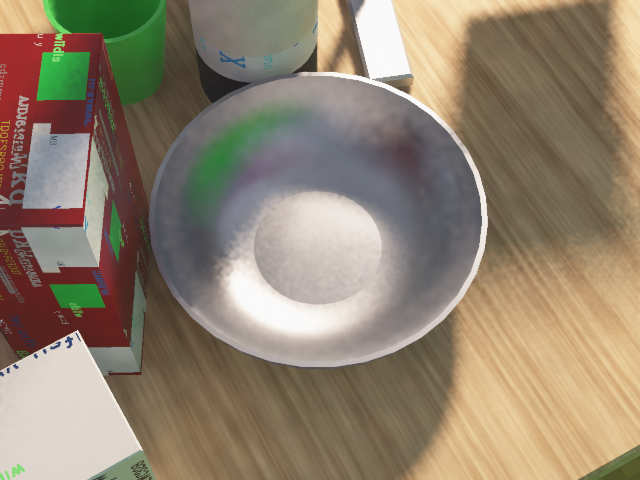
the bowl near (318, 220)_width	184 millimetres
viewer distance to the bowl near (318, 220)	630 millimetres
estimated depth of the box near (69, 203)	439 millimetres
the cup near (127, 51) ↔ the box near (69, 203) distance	199 millimetres
